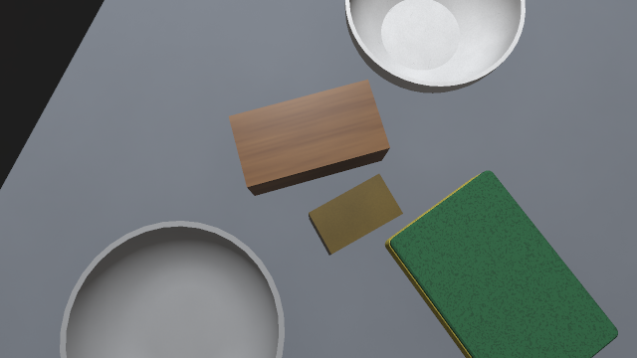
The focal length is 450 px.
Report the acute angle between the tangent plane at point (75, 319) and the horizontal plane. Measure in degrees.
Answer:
71
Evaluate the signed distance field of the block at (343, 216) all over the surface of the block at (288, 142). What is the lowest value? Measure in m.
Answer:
0.013
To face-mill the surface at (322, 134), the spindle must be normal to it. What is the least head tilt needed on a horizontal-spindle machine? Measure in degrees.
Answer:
90
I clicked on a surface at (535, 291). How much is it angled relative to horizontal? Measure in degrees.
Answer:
0
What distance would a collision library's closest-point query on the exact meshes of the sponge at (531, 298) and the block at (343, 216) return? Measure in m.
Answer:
0.008
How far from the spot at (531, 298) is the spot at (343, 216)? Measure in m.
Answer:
0.110
